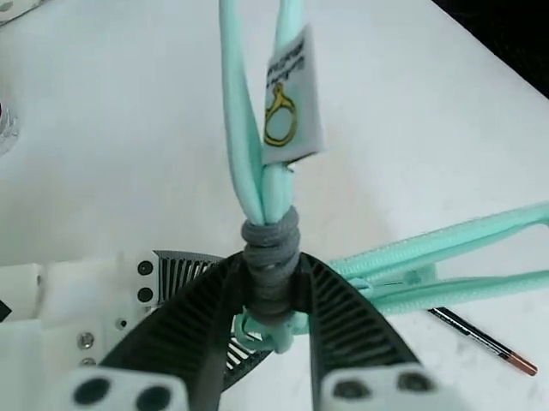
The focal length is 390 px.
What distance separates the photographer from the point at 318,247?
34.3 cm

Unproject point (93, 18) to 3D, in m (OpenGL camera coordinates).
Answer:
(-0.193, 0.190, -0.393)

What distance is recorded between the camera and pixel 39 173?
34.1 centimetres

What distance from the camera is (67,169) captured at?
1.131 feet

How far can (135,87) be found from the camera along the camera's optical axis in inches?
14.72

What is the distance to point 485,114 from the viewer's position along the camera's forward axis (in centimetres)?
39.3

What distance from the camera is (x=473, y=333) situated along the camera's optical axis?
0.331 m

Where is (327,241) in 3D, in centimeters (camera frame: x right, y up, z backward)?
(3.8, -3.2, -34.6)

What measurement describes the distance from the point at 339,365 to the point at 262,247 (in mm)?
48

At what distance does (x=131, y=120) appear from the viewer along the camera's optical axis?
364 mm

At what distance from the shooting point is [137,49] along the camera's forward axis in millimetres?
386

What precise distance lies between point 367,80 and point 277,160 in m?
0.315

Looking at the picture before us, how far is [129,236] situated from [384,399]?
29.9 cm

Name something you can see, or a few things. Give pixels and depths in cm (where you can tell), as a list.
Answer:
- grey wrap (270, 248): 12.3 cm
- label (291, 102)

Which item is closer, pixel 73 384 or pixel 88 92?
pixel 73 384

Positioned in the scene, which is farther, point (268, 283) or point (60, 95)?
point (60, 95)

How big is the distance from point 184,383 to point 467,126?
0.388 m
